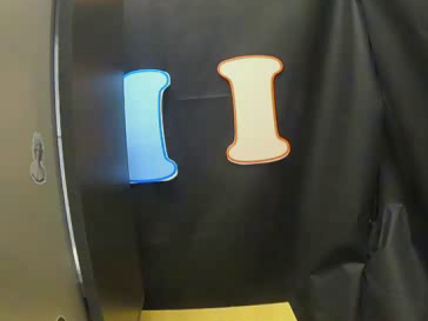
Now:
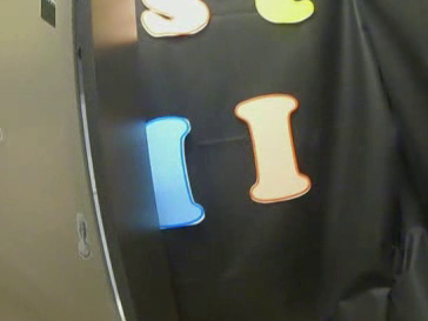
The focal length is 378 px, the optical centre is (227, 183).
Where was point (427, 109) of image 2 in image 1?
[415, 82]
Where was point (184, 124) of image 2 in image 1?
[164, 77]
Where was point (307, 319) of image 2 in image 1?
[276, 290]
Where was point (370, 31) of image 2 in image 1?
[364, 2]
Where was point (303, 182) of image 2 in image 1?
[283, 146]
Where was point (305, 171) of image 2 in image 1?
[285, 135]
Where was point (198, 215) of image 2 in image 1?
[170, 171]
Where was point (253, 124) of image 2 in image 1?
[235, 82]
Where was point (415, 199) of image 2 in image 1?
[396, 174]
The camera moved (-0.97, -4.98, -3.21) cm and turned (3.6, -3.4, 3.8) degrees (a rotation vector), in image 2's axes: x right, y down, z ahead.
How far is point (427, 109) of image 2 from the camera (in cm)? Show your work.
In image 1: (415, 82)
Lens distortion: too large to triangulate
Estimated depth ≈ 78.3 cm
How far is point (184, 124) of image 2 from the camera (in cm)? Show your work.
In image 1: (164, 77)
Lens distortion: too large to triangulate
Estimated depth ≈ 90.3 cm
